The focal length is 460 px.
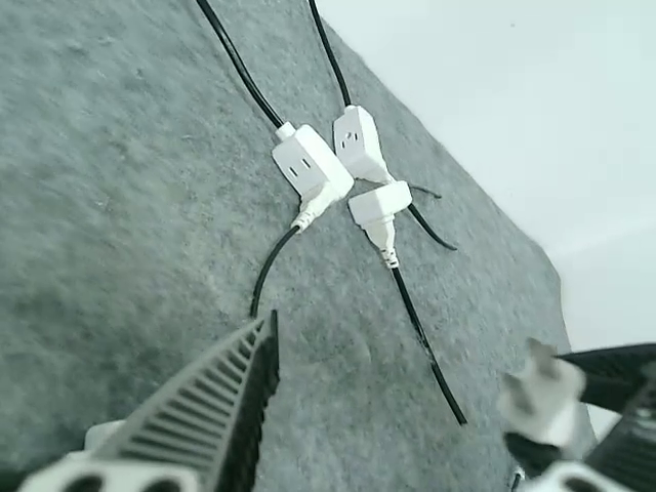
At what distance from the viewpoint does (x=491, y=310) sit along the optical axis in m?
0.492

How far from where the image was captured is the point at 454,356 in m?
0.389

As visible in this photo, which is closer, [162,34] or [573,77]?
[162,34]

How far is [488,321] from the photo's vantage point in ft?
1.551

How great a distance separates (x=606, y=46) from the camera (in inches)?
17.84

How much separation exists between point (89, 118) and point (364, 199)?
187 millimetres

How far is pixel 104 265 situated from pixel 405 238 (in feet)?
0.877

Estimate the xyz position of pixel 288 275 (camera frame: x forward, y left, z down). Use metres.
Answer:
(0.264, 0.021, 0.016)

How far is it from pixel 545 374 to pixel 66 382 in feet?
0.511

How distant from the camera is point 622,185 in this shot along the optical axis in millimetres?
616

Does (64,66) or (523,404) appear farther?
(64,66)

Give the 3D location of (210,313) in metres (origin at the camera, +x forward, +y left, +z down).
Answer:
(0.214, 0.053, 0.031)

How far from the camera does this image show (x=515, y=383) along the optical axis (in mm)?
144

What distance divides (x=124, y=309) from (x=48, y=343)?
0.099 ft

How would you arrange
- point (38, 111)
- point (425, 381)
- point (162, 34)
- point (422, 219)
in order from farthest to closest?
point (422, 219), point (425, 381), point (162, 34), point (38, 111)

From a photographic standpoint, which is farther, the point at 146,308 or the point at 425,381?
the point at 425,381

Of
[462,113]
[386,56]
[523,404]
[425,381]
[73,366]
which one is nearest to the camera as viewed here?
[523,404]

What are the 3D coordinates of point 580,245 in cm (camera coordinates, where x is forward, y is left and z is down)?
(72.4, -39.7, -0.2)

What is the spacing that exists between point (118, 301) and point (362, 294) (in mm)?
171

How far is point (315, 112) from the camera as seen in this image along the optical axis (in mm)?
357

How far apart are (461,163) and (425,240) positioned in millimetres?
199

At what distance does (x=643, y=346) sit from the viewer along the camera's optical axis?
139mm

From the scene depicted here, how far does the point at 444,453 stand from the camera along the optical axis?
322 mm
